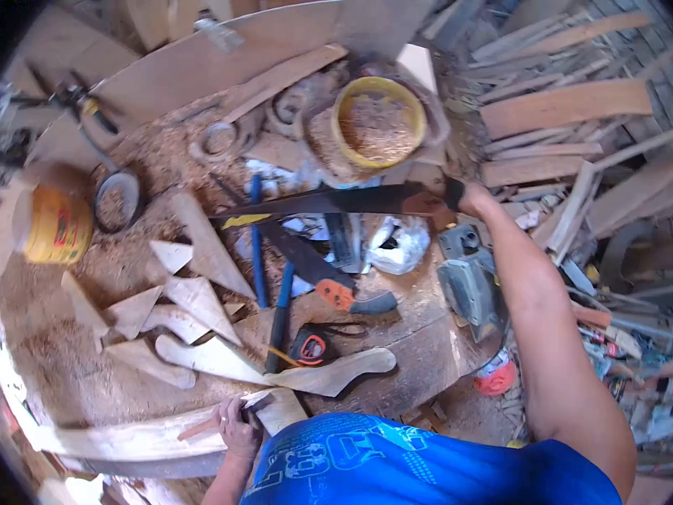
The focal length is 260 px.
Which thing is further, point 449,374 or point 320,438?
point 449,374

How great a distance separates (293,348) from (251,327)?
0.097 metres

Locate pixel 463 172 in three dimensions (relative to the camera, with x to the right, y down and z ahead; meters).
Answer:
(0.748, -0.482, 1.357)

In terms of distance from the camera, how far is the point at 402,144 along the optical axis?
442 mm

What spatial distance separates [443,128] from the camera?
0.424 m

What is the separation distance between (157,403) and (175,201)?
1.533ft

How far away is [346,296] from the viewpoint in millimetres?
487

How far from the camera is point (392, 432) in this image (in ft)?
0.880

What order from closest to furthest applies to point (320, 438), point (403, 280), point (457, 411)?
point (320, 438), point (403, 280), point (457, 411)

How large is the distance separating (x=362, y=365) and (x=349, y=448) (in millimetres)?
228

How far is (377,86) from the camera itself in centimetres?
40.4

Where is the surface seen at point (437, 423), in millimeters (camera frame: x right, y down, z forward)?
(548, 956, 1132)

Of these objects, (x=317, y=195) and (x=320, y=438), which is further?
(x=317, y=195)

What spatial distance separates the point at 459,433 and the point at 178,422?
71.29 inches

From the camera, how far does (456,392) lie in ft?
4.147

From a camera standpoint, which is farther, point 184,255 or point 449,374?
point 449,374

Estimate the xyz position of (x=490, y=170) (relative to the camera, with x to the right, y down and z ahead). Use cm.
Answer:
(89.8, -49.4, 127.3)

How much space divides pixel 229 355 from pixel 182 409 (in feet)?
0.725

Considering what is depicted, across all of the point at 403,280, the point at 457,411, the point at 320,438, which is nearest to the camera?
the point at 320,438

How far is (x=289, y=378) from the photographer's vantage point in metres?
0.453

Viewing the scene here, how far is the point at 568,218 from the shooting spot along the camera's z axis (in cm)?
105.8

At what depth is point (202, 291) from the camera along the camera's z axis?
43.2 cm

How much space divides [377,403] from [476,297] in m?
0.315
